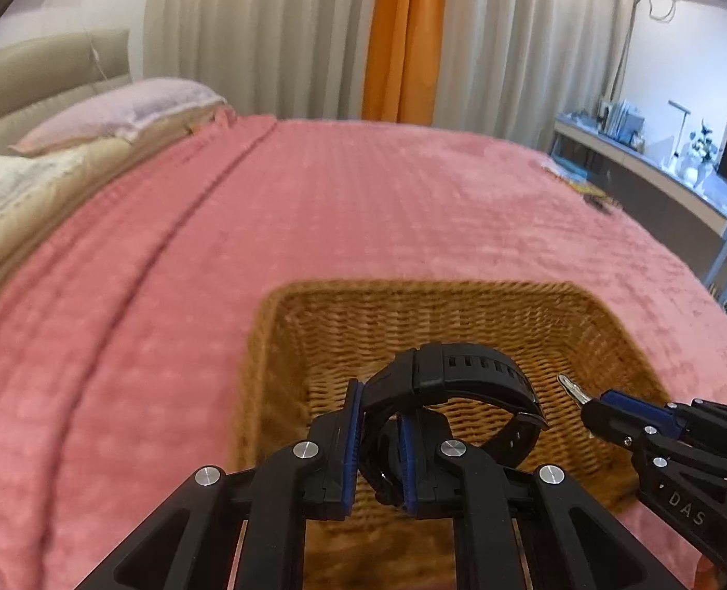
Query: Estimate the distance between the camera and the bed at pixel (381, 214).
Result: The distance between the lens and the bed at pixel (381, 214) is 0.453 meters.
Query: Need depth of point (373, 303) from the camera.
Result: Along the camera's viewing axis, point (373, 303) is 0.228 meters out.
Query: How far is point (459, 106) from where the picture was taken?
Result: Point (459, 106) has a depth from the camera of 1.599 meters.
